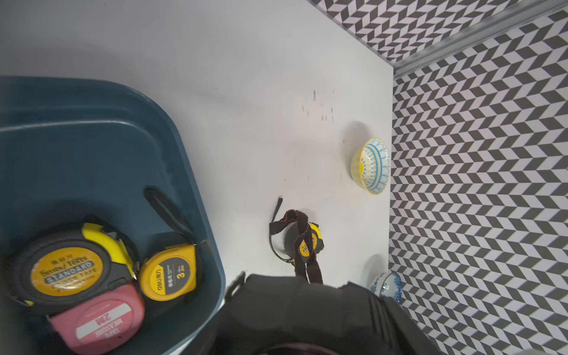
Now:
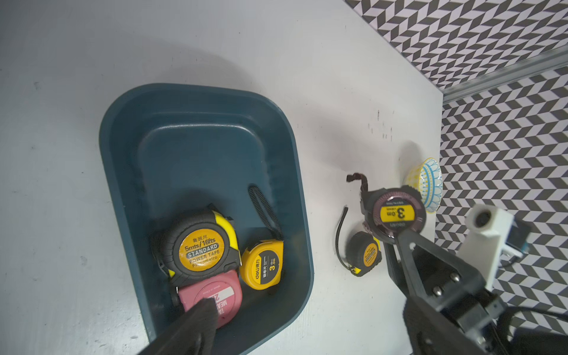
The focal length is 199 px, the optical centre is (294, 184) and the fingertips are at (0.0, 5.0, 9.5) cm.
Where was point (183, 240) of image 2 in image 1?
[34, 265]
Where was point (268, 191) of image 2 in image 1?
[172, 192]
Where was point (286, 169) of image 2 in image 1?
[181, 168]
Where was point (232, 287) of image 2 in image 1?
[127, 303]
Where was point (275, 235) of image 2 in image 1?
[188, 238]
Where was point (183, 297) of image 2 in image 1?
[58, 324]
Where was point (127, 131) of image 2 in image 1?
out of view
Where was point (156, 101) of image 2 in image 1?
out of view
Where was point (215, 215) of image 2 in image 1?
[83, 230]
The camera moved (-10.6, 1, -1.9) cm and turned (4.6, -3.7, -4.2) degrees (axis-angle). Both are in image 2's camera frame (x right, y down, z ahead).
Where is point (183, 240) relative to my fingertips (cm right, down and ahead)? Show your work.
Match in image 1: (34, 265)
Lens distortion: small
With the camera's turn undone = (34, 265) rotated by (-4.6, 3.7, 4.2) degrees = (54, 259)
Parallax in x = 54 - 183 = -129 px
Pixels from centre = 54 - 294 = -240 px
Depth = (focal length * move right - pixels from centre * move ahead) / parallax = (199 * (-10.6) - (-240) * (-1.9)) / (-129) = (-2109.4 - 456) / (-129) = -2565.4 / (-129) = 19.9 cm
Right of the camera ~ -11.2 cm
Down from the camera ~ 5.2 cm
From the fingertips = (right, down, depth) - fingertips = (-11.2, 5.2, 19.9) - (0.0, 5.0, 9.5) = (-11.2, 0.2, 10.4) cm
Would closing now pinch that exact spot? no
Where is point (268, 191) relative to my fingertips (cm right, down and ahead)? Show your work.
Match in image 1: (172, 192)
Lens distortion: small
With the camera's turn undone = (172, 192) rotated by (-4.6, 3.7, 4.2) degrees = (188, 199)
Parallax in x = 188 - 268 = -80 px
Pixels from centre = 188 - 294 = -106 px
Depth = (focal length * move right - pixels from centre * move ahead) / parallax = (199 * (-10.6) - (-106) * (-1.9)) / (-80) = (-2109.4 - 201.4) / (-80) = -2310.8 / (-80) = 28.9 cm
Right of the camera = (x - centre x) * depth / focal length = (268 - 294) * 28.9 / 199 = -3.8 cm
Down from the camera = (y - centre y) * depth / focal length = (191 - 184) * 28.9 / 199 = 1.0 cm
From the fingertips = (right, down, depth) - fingertips = (-3.8, 1.0, 28.9) - (0.0, 5.0, 9.5) = (-3.8, -4.0, 19.4) cm
Would closing now pinch that exact spot? no
